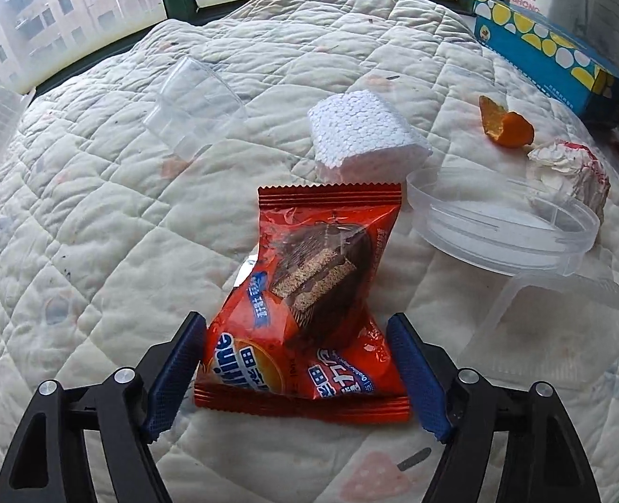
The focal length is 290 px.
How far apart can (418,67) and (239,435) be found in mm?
317

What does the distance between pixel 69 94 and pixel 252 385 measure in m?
0.49

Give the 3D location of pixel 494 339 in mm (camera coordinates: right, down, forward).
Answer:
(87, 42, 113)

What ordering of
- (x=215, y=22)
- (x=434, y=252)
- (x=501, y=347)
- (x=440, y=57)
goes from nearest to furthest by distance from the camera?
(x=501, y=347) → (x=434, y=252) → (x=440, y=57) → (x=215, y=22)

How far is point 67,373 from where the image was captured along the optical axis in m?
0.11

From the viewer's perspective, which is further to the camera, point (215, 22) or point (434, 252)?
point (215, 22)

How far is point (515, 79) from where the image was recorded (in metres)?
0.23

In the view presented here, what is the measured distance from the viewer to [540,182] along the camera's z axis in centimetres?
13.9

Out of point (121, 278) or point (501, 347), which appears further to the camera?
point (121, 278)

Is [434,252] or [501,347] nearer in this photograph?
[501,347]

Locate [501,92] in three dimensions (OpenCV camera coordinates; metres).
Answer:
(0.196, -0.155, 0.212)

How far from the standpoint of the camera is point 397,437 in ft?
0.32

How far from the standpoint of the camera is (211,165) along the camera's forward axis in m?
0.17

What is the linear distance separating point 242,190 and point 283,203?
0.05 meters

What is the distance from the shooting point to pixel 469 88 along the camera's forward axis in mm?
212

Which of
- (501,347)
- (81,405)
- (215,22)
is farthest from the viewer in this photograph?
(215,22)

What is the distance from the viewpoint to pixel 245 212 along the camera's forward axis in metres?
0.15

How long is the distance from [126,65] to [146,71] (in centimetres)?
8.4

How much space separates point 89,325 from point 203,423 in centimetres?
8.5

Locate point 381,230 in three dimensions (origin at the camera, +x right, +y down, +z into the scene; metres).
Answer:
(0.029, -0.008, 0.112)

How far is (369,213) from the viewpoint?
0.12 metres

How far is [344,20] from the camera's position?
30.5 centimetres

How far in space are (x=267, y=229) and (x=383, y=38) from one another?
0.31 meters
